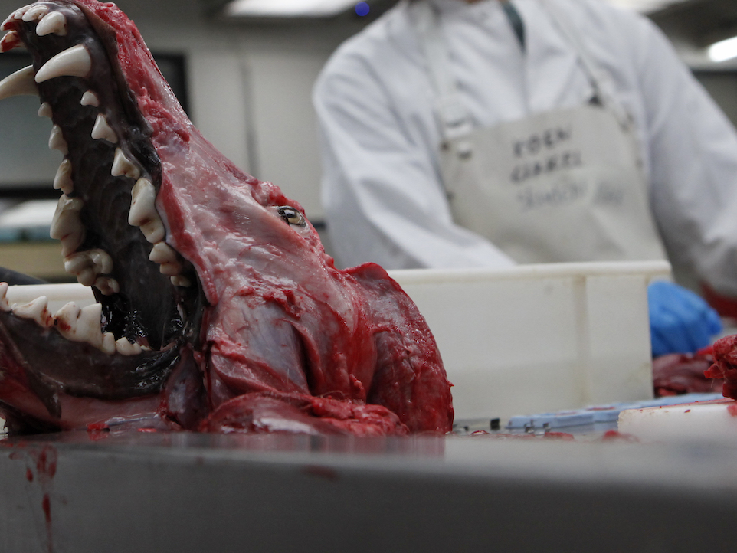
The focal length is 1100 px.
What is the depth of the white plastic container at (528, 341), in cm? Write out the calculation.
Endpoints: (391, 276), (668, 264)
Actual size: about 24.0 cm
Apparent size = sqrt((668 - 391)^2 + (276 - 264)^2) = 277 px
Distance = focal length * actual size / apparent size = 1100 * 24.0 / 277 = 95.3 cm
